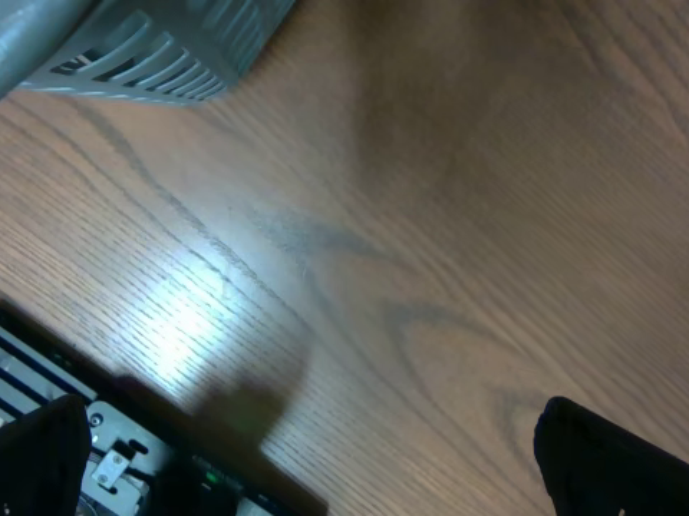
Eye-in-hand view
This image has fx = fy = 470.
Check whether the distance from the camera to the black rail near (36,374) is below 20 centimetres. Yes or no?
=> No.
Range to pixel (249,470) (centimetres)?
=> 36.2 centimetres.
Distance of pixel (309,331) from the lens (centimetres)?
=> 34.4 centimetres.
From the camera, how far is pixel (69,414) (centimetres)?
=> 8.6 centimetres.
